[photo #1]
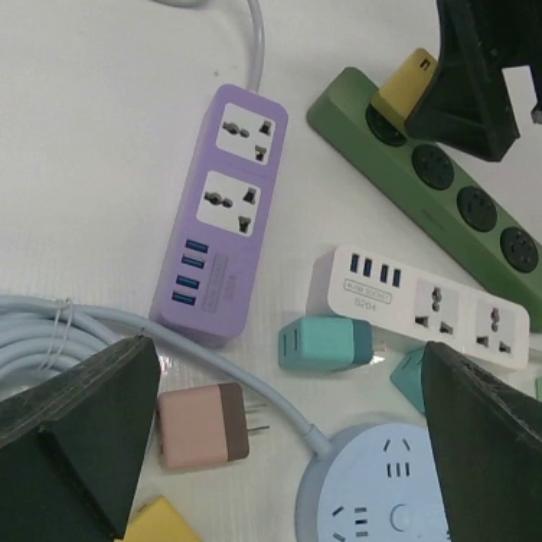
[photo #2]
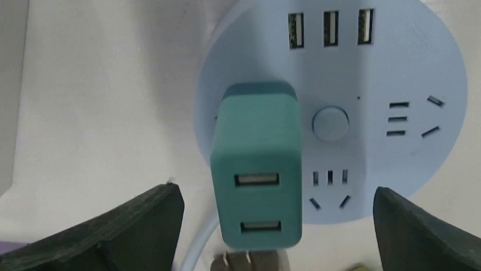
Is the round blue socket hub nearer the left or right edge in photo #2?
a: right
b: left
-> a
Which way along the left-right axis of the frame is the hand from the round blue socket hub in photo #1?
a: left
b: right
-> a
